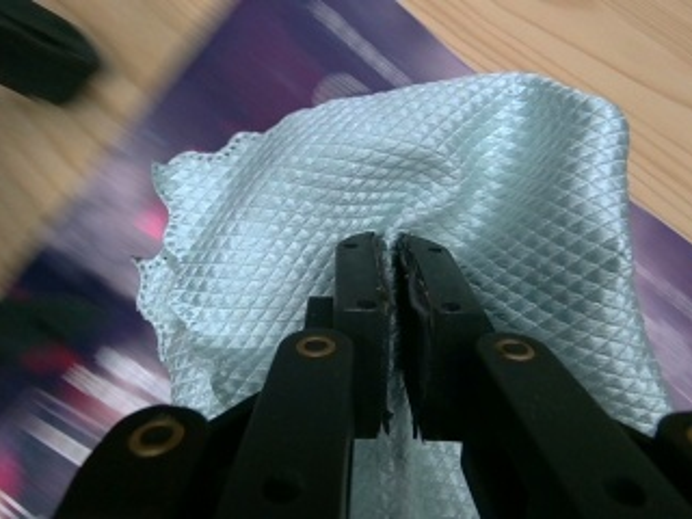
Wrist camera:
In the actual world, the spot at pixel [27, 409] is how far from the spot at pixel [117, 167]? Reply in plain English.
Answer: It's about 2.4 inches.
In the actual world, the spot at pixel [671, 89] is how far from the spot at pixel [349, 31]? Reply in plain English.
Answer: It's about 3.7 inches.
In the actual world, the spot at pixel [647, 377] is how far from the spot at pixel [647, 137]? Reply in plain English.
Answer: It's about 3.3 inches.
Could you estimate how far the spot at pixel [208, 50] is from the camera? Reply in plain English.
Answer: Approximately 5.0 inches.
Say whether the spot at pixel [647, 377] sits closer to the lens than the spot at pixel [349, 31] does.
Answer: Yep
Depth-wise, how much farther is the spot at pixel [671, 89] than the spot at pixel [27, 409]? Reply in plain English.
Answer: Around 1.1 inches deeper.
